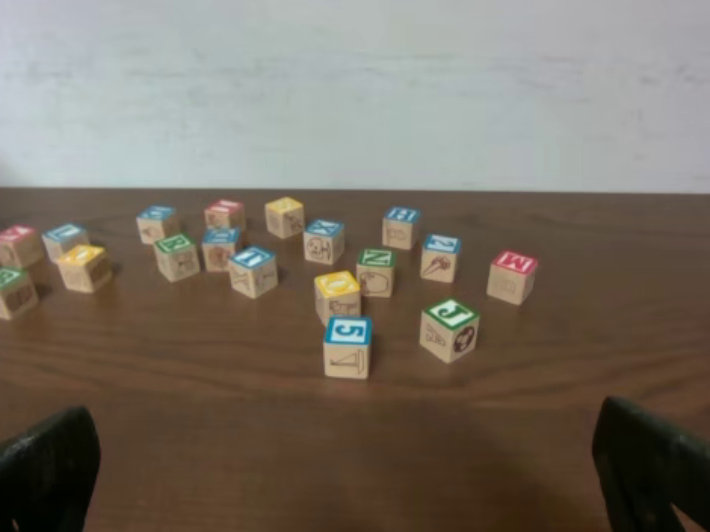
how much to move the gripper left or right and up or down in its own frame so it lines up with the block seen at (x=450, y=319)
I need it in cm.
To line the gripper up with the block seen at (x=450, y=319) in its own frame, it should move 7.9 centimetres right and 10.4 centimetres down.
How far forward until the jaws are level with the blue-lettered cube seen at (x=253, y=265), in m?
0.304 metres in the pointing direction.
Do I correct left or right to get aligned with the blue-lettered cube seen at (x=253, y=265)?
I'd say left.
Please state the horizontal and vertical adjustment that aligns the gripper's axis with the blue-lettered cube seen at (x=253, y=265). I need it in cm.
The gripper should go 7.2 centimetres left and 9.6 centimetres down.
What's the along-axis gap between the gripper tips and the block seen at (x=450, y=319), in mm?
Still 228 millimetres.
